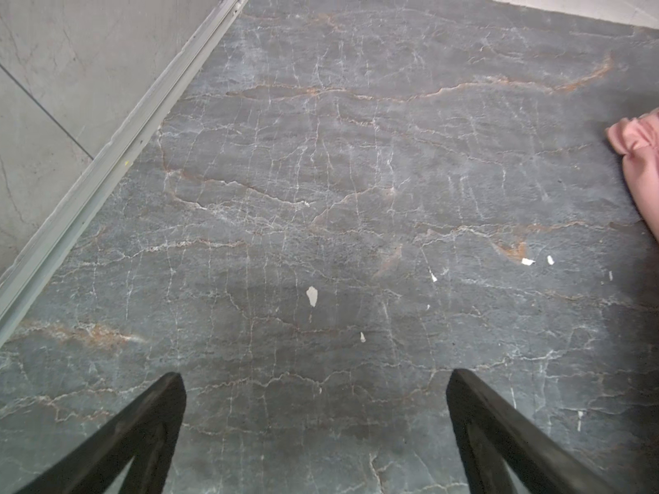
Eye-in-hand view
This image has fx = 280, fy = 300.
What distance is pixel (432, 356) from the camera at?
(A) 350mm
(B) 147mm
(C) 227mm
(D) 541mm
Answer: B
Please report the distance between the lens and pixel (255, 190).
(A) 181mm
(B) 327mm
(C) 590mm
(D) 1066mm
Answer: A
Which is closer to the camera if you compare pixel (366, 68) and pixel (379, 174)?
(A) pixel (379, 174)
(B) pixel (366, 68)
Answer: A
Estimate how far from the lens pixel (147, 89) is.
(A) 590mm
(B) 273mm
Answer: B
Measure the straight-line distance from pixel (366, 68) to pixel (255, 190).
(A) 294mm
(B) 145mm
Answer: B
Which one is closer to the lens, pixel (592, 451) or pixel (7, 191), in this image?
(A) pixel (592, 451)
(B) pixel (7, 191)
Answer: A
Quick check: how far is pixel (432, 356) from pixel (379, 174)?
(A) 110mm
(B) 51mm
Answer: A
